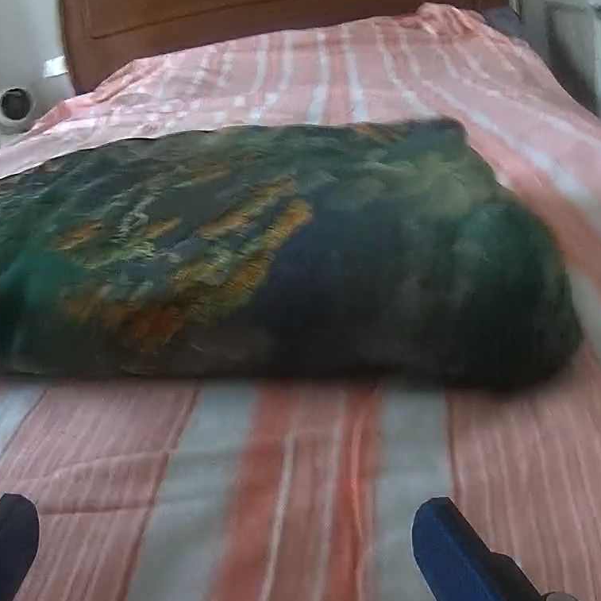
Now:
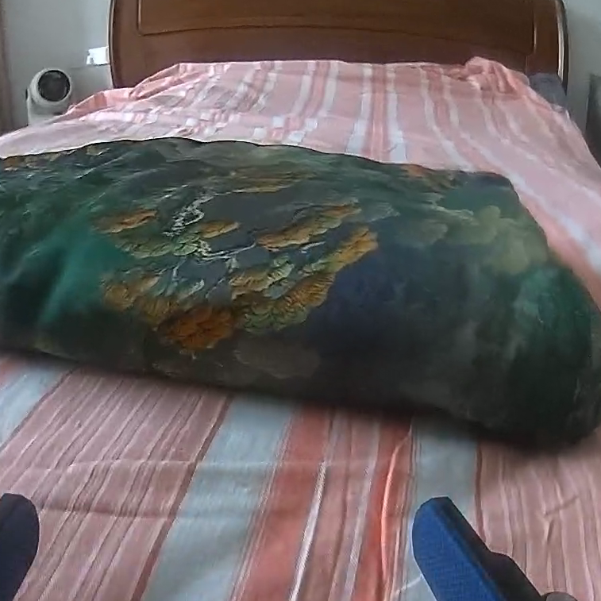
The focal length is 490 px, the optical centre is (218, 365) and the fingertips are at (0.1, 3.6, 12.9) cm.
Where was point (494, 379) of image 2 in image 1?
[446, 328]
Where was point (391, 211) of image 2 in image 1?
[326, 177]
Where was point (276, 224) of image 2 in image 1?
[214, 212]
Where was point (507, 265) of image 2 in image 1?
[446, 210]
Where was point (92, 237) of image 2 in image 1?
[47, 257]
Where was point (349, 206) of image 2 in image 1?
[284, 180]
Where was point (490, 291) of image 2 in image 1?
[429, 240]
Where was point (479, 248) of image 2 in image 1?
[416, 198]
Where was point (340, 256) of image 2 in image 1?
[274, 232]
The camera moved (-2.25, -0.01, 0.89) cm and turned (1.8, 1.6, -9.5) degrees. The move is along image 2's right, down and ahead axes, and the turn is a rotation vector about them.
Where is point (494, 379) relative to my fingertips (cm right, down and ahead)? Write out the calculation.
In image 1: (446, 328)
Lens distortion: too large to triangulate
Depth ≈ 17.3 cm
Right of the camera ≈ 11.0 cm
Down from the camera ≈ 0.6 cm
Offset = (right, down, depth) − fingertips = (11.0, 0.6, 17.3) − (0.1, 3.6, 12.9) = (10.9, -3.0, 4.4) cm
Would closing now pinch that exact spot? no
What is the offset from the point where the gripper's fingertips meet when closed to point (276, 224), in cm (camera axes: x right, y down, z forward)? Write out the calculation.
In image 1: (214, 212)
Lens distortion: small
Corrected for the turn = (214, 212) rotated by (-1.8, -1.6, 9.5) degrees = (224, 229)
Parallax in x = 224 − 276 = -52 px
Pixels from centre = 224 − 218 = 6 px
Depth = (focal length × move right − pixels from centre × move ahead) ÷ parallax = (490 × (-2.25) − 6 × 0.89) ÷ (-52) = (-1102.5 − 5.34) ÷ (-52) = -1107.84 ÷ (-52) = 21.3 cm
Right of the camera ≈ 2.6 cm
Down from the camera ≈ -6.3 cm
Offset = (right, down, depth) − fingertips = (2.6, -6.3, 21.3) − (0.1, 3.6, 12.9) = (2.5, -9.9, 8.4) cm
Would closing now pinch that exact spot? no
